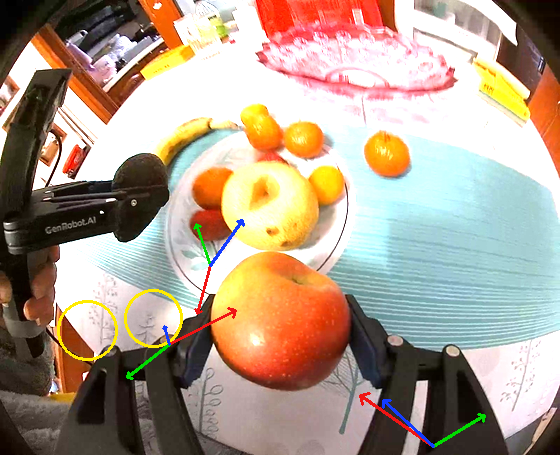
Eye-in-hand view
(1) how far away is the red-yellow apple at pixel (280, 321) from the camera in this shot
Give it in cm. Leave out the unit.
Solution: 7.4
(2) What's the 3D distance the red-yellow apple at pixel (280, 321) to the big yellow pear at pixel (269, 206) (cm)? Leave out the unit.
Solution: 8.2
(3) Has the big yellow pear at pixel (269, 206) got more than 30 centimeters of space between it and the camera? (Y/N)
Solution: N
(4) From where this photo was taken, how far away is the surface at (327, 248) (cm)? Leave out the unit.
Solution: 17.7
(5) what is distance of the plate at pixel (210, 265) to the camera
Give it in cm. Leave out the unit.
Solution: 19.4
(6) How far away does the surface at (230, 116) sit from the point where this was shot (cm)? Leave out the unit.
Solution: 26.1
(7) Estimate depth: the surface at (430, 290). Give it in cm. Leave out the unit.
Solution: 14.6
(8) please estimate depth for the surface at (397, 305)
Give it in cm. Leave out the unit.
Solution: 15.0
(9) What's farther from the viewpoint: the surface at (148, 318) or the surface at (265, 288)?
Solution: surface at (148, 318)
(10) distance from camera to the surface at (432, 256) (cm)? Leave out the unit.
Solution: 15.4
